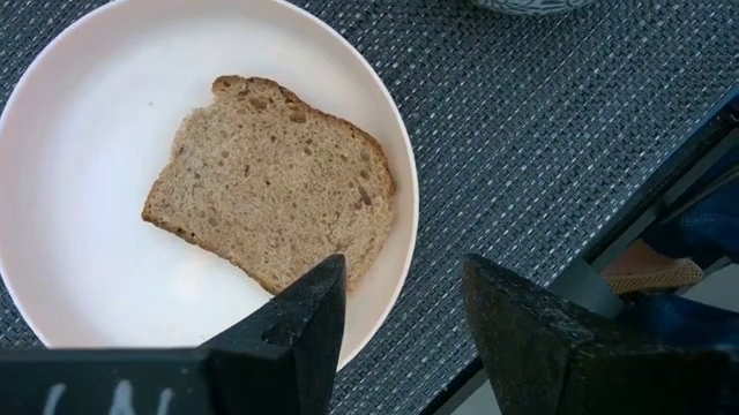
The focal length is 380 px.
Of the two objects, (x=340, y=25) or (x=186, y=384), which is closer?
(x=186, y=384)

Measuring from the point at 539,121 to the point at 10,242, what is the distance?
0.850 ft

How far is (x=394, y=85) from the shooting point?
0.19 m

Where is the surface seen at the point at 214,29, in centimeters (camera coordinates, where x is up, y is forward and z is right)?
(8.5, 17.3, -7.4)

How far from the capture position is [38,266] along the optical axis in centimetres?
17.5

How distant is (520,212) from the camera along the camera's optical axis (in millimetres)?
188

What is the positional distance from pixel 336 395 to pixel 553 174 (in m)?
0.16

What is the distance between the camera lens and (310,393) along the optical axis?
70 mm

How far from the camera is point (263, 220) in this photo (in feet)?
0.58

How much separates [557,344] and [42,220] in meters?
0.22

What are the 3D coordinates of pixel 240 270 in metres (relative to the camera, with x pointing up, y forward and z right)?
(-0.029, 0.182, -0.064)

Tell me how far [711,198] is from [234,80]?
9.66 inches

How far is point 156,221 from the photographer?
6.95 inches

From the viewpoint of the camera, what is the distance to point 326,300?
8.0 cm

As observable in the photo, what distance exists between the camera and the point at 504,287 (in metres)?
0.08

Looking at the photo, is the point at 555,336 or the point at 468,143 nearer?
the point at 555,336

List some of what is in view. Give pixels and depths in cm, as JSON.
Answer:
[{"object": "toast slice", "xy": [271, 178], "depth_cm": 17.6}, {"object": "plate", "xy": [69, 138], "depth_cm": 16.9}]

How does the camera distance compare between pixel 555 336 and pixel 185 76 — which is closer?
pixel 555 336
